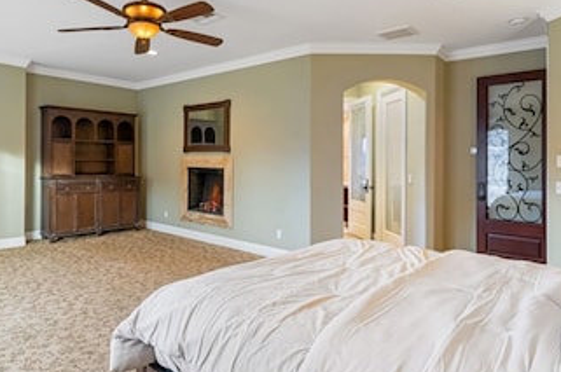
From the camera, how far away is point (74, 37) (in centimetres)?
420

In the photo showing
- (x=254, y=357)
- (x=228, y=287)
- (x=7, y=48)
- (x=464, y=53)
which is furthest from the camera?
(x=464, y=53)

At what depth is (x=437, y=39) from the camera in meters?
4.79

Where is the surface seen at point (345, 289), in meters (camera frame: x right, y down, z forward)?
(0.26, 0.46, 2.02)

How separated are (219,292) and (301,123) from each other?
3.53 m

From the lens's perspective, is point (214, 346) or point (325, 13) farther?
point (325, 13)

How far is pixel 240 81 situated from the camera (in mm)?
5631

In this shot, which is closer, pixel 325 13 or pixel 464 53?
pixel 325 13

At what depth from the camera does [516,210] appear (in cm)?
522

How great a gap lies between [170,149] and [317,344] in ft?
18.3

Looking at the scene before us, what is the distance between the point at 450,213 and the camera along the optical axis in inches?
219

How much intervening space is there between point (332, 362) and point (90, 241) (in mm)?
5238

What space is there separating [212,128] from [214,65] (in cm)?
94

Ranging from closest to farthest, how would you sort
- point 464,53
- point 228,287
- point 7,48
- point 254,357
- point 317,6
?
point 254,357
point 228,287
point 317,6
point 7,48
point 464,53

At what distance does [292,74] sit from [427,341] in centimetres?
413

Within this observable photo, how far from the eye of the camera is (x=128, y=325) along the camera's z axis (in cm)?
191

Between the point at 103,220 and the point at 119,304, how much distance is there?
309 cm

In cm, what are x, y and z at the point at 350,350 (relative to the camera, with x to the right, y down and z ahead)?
(19, 51, 140)

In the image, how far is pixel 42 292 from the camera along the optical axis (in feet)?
11.8

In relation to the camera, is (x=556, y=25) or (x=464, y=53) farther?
(x=464, y=53)

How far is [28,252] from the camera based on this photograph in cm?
496

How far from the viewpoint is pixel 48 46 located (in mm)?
4471

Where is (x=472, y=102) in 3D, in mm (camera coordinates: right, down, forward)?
(2211, -1038, 5366)
